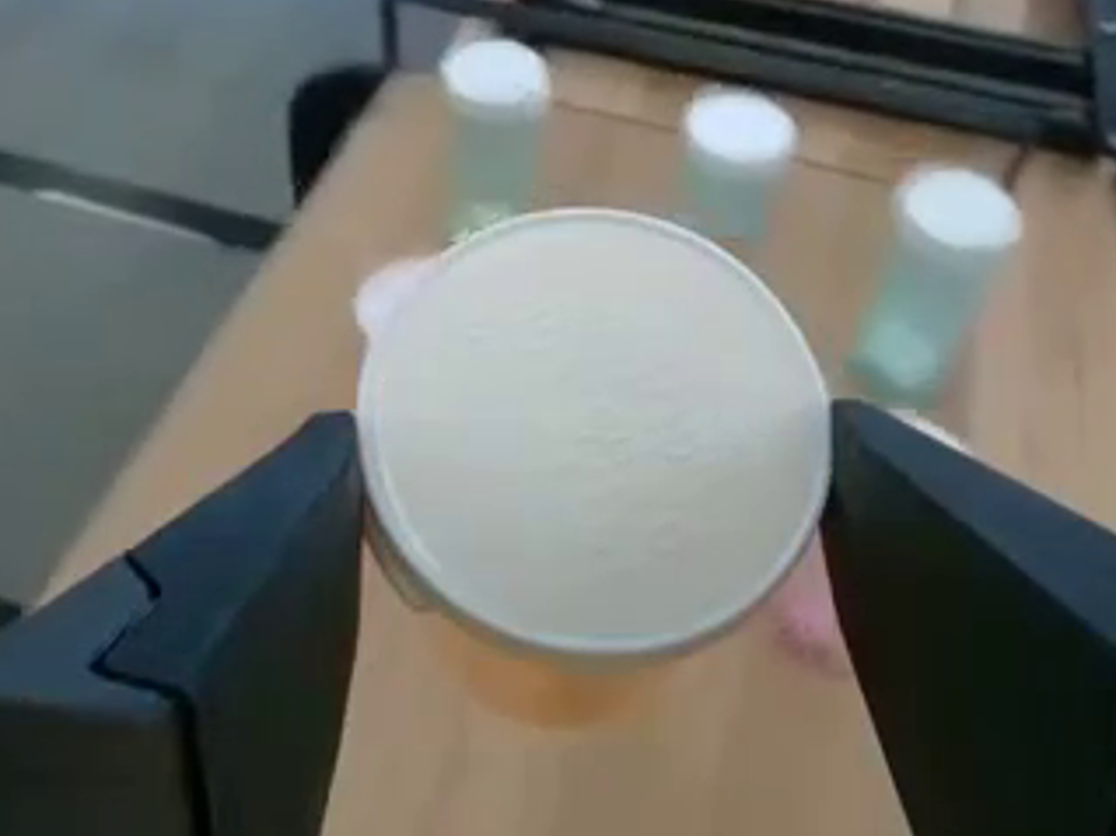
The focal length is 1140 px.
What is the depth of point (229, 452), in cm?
28.0
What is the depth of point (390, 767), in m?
0.228
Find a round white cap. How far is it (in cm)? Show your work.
Position in the image: (953, 204)
Endpoints: (897, 208), (1016, 208)
Apparent span = 1016 - 897 = 119 px
Actual span ≈ 2.7 cm
Depth = focal length * actual span / apparent span = 1140 * 2.7 / 119 = 25.9 cm
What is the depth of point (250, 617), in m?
0.071
